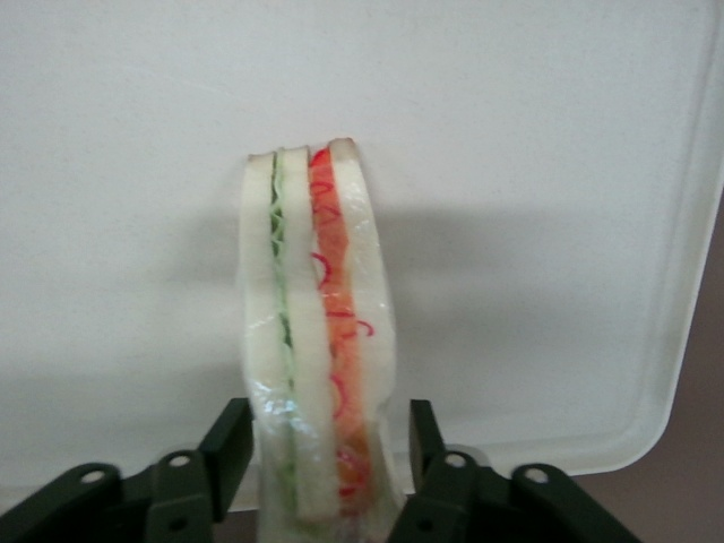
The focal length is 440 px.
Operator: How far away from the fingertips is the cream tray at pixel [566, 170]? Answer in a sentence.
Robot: Measured from the fingertips, the cream tray at pixel [566, 170] is 156 mm away.
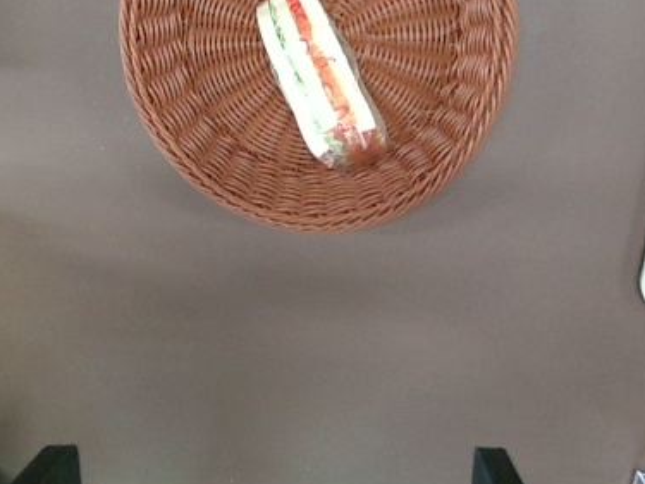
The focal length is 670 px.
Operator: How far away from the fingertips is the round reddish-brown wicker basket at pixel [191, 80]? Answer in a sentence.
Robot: Measured from the fingertips, the round reddish-brown wicker basket at pixel [191, 80] is 436 mm away.
